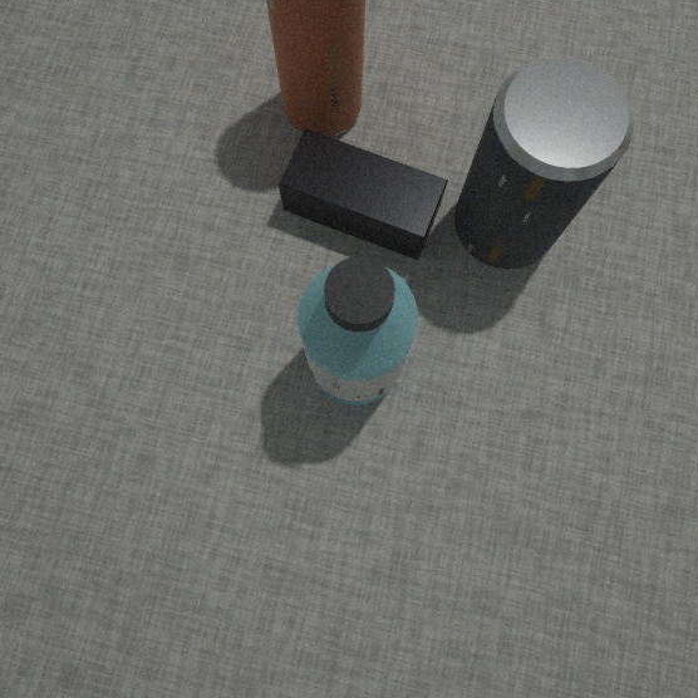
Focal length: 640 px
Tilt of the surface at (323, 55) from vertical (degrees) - 0°
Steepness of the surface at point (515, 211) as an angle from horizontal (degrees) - 90°
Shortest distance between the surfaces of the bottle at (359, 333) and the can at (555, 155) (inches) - 2.7 inches
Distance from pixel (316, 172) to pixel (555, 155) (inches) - 5.8 inches
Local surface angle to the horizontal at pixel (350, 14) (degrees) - 90°
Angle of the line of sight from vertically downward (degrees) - 14°
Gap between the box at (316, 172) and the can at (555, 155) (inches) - 0.4 inches
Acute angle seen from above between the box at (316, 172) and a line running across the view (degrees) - 22°
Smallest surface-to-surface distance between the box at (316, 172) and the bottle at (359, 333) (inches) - 1.8 inches
